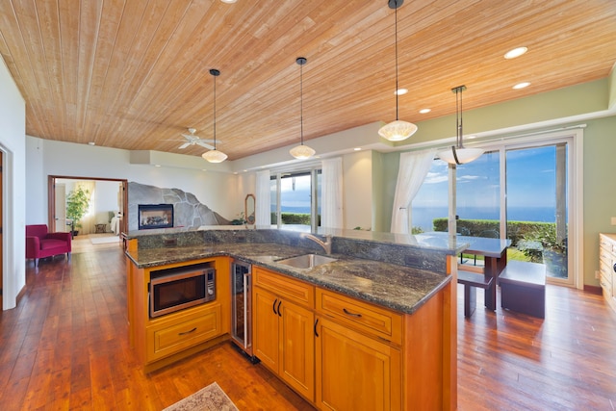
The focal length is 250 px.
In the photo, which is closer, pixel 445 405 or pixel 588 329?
pixel 445 405

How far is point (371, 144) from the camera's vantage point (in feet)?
15.5

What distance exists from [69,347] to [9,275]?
177 cm

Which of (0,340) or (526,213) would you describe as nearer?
(0,340)

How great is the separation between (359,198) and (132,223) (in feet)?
20.2

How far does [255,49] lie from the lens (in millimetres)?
2348

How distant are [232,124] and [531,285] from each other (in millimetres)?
4903

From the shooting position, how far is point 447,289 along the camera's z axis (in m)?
1.52

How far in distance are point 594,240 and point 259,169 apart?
7204 mm

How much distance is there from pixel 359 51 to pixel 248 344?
284cm

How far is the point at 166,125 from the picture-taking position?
4719mm

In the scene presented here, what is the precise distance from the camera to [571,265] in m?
3.71

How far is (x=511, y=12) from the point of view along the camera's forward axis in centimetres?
190

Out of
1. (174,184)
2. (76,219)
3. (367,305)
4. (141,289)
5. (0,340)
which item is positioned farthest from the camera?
(76,219)

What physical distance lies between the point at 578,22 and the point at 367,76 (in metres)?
1.73

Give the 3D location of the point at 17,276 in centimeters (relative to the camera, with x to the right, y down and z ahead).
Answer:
(-388, 95, 334)

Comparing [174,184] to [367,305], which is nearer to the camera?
[367,305]

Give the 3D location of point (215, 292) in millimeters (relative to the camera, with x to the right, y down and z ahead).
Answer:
(-852, 794, 2293)

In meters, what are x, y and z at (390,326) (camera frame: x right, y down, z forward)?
(0.39, 0.57, 1.18)

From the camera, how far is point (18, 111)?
3273 mm

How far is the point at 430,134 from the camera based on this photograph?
14.6 feet

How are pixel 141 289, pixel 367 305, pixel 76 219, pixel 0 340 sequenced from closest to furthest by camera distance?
pixel 367 305
pixel 141 289
pixel 0 340
pixel 76 219

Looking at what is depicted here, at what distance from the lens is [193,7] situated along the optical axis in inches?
72.4
